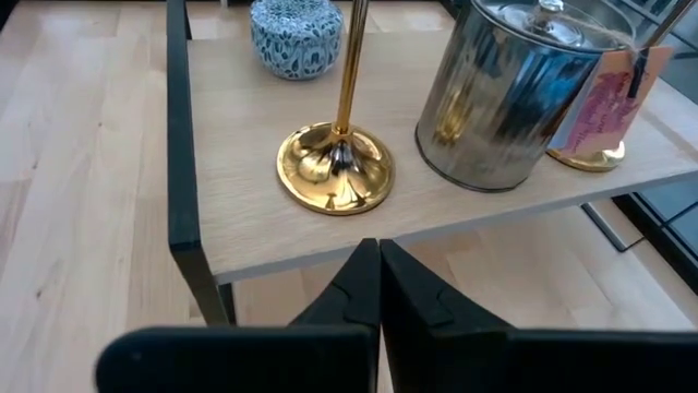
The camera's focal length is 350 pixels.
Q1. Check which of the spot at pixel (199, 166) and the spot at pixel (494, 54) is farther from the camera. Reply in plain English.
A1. It's the spot at pixel (199, 166).

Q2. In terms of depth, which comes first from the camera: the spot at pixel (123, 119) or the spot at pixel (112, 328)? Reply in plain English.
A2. Pretty sure it's the spot at pixel (112, 328).

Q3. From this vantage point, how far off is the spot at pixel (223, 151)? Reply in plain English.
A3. About 0.199 m from the camera.

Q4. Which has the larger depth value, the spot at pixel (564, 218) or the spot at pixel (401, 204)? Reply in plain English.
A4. The spot at pixel (564, 218), it's more distant.

